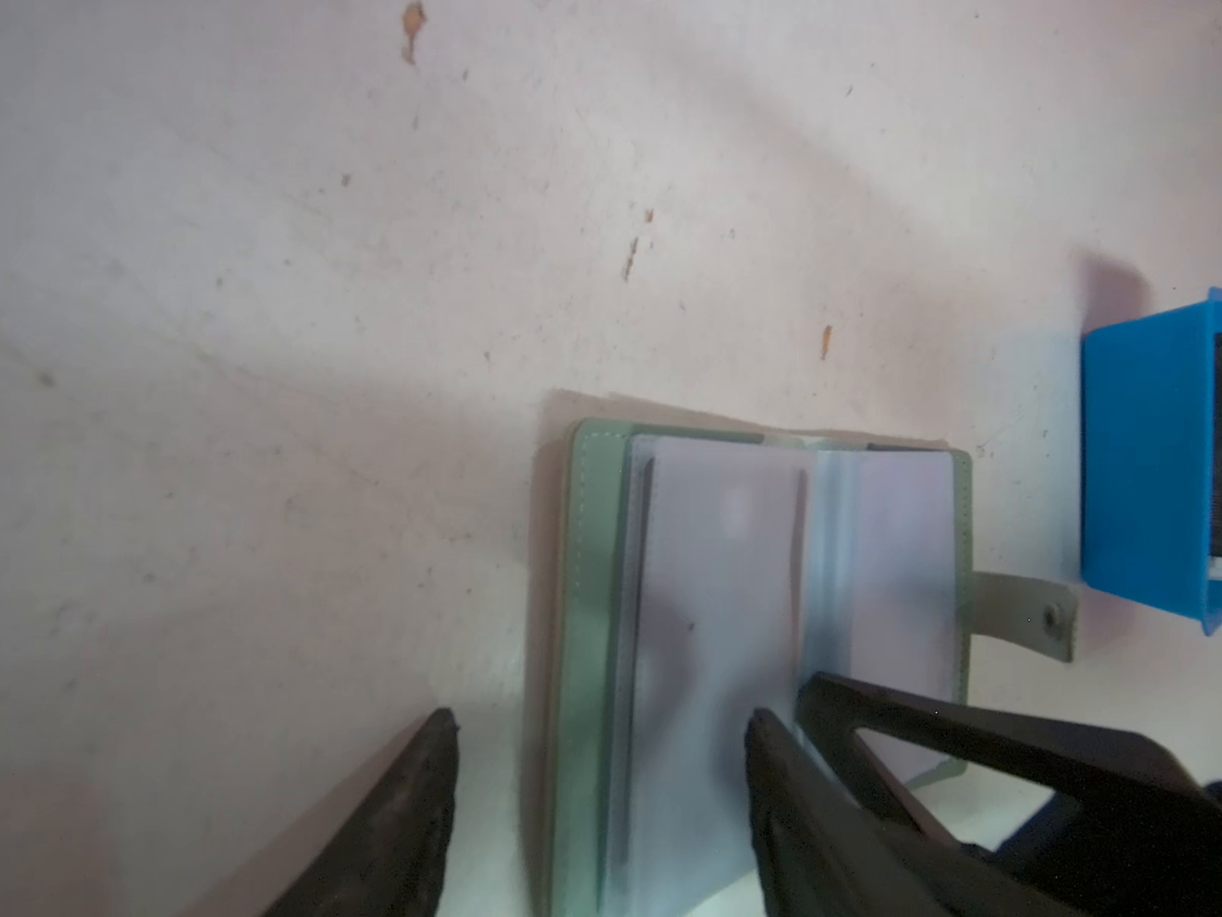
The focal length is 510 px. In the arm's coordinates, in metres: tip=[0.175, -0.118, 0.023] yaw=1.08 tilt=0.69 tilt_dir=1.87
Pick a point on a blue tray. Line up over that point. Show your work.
Blue tray: pixel (1149, 461)
Spot straight below the gripper: (561, 712)
Error right in the image ≈ 0.259 m
Error up in the image ≈ 0.048 m
Image right, in the arm's axes = (cos(yaw), sin(yaw)) = (cos(1.08), sin(1.08)) = (0.471, 0.882)
Image up, in the arm's axes = (-sin(yaw), cos(yaw)) = (-0.882, 0.471)
Move = error right × image right + error up × image up = 0.259 × (0.471, 0.882) + 0.048 × (-0.882, 0.471) = (0.080, 0.251) m
Goal = tip + move = (0.175, -0.118) + (0.080, 0.251) = (0.255, 0.133) m
Length of the move = √(0.080² + 0.251²) = 0.263 m
Lined up already (within 0.02 m)? 0.263 ≥ 0.02, so no
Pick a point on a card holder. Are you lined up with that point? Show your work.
Card holder: pixel (888, 556)
Spot straight below the gripper: (561, 712)
Error right in the image ≈ 0.109 m
Error up in the image ≈ 0.021 m
Image right, in the arm's axes = (cos(yaw), sin(yaw)) = (cos(1.08), sin(1.08)) = (0.471, 0.882)
Image up, in the arm's axes = (-sin(yaw), cos(yaw)) = (-0.882, 0.471)
Move = error right × image right + error up × image up = 0.109 × (0.471, 0.882) + 0.021 × (-0.882, 0.471) = (0.033, 0.106) m
Goal = tip + move = (0.175, -0.118) + (0.033, 0.106) = (0.208, -0.012) m
Length of the move = √(0.033² + 0.106²) = 0.111 m
Lined up (within 0.02 m)? 0.111 ≥ 0.02, so no
